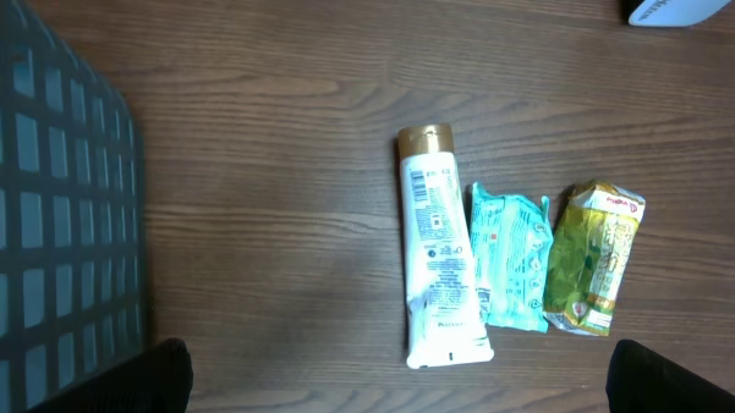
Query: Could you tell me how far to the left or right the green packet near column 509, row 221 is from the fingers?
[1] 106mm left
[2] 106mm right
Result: 2
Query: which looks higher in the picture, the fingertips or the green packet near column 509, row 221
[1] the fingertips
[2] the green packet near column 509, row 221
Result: 2
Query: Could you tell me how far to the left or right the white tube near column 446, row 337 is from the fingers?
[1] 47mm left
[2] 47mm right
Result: 2
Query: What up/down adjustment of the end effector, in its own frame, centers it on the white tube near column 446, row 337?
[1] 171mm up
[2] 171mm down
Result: 2
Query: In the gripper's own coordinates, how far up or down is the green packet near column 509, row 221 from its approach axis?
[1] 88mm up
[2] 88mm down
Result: 2
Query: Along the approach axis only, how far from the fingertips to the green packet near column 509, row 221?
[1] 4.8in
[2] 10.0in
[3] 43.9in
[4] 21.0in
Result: 2
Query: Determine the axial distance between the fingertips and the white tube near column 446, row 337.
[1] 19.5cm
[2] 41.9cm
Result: 1
